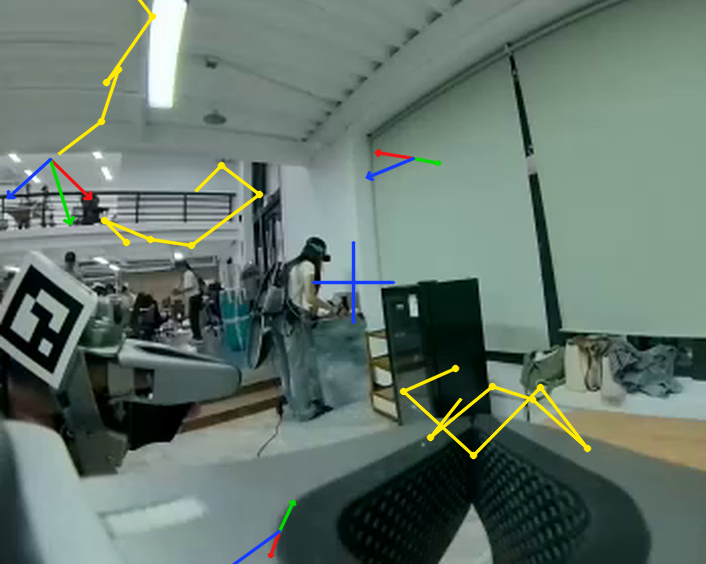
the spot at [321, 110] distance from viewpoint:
3.01m
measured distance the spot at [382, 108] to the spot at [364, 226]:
1.08m
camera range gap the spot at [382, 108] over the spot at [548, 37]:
1.23m
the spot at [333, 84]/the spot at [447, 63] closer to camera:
The spot at [447, 63]
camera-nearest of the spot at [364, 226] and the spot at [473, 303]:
The spot at [473, 303]
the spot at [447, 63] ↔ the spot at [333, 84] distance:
1.14m
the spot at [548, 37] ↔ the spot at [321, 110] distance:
2.30m
